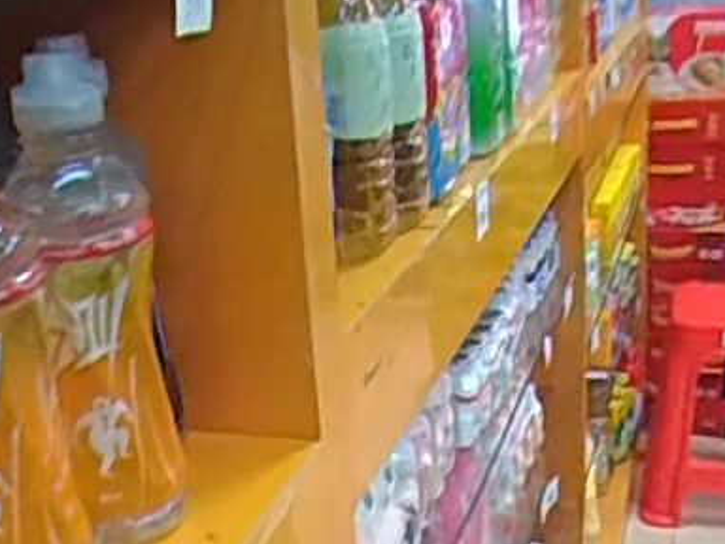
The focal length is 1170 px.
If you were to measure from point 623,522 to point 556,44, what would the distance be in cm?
140.6

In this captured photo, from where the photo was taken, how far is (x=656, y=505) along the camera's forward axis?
2761mm

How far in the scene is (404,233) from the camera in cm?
89.7

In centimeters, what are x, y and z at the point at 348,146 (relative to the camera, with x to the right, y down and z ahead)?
(-1.0, -8.5, 80.1)

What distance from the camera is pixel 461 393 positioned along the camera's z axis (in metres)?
1.175

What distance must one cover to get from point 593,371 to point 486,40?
1.329 m

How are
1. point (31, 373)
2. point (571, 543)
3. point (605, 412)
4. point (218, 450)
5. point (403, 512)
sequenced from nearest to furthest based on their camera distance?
point (31, 373), point (218, 450), point (403, 512), point (571, 543), point (605, 412)

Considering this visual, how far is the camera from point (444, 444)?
1.118 meters

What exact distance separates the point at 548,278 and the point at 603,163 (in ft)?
3.643

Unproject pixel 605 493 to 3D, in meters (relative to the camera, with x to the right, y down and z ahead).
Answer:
(0.549, 0.503, 2.674)

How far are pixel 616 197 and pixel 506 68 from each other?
64.94 inches

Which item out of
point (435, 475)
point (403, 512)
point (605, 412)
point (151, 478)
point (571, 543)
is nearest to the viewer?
point (151, 478)

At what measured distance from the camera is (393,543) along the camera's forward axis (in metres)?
0.955

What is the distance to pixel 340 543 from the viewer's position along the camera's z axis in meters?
0.714

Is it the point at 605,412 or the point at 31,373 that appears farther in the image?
the point at 605,412

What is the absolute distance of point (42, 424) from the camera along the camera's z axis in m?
0.495

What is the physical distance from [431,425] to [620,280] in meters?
1.735

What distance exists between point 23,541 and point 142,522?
0.251 feet

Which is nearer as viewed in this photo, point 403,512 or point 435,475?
point 403,512

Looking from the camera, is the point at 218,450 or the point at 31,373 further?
the point at 218,450

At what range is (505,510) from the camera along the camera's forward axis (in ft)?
4.795

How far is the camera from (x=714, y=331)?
110.24 inches

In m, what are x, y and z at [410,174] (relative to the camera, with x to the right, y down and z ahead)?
(0.036, -0.074, 0.900)
